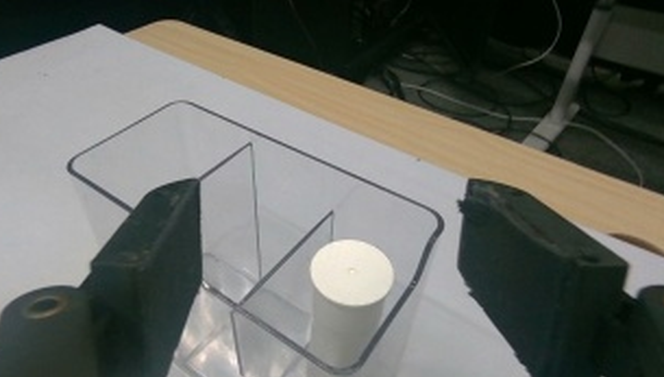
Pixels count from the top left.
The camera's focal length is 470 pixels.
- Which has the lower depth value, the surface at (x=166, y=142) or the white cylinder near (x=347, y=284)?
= white cylinder near (x=347, y=284)
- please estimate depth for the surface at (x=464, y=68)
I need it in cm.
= 176.1
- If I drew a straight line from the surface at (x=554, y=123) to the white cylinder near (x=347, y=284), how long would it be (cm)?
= 156.7
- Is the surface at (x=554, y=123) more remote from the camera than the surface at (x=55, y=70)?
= Yes.
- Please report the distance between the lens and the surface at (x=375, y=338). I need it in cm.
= 13.9
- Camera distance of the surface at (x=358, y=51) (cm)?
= 163.3
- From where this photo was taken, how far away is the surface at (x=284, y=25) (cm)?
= 149.7
